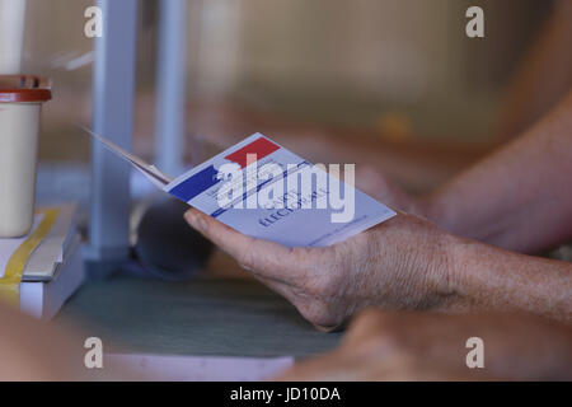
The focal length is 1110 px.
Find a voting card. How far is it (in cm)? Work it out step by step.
Location: (271, 195)
Edge pixels: (85, 129), (393, 215)
Apparent span = sqrt((393 - 85)**2 + (215 - 129)**2) = 320 px
Actual span ~ 19.5 cm
Distance = focal length * actual span / apparent span = 1110 * 19.5 / 320 = 67.6 cm
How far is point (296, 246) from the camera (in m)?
0.708
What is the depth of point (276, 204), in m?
0.678
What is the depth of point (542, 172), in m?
0.940
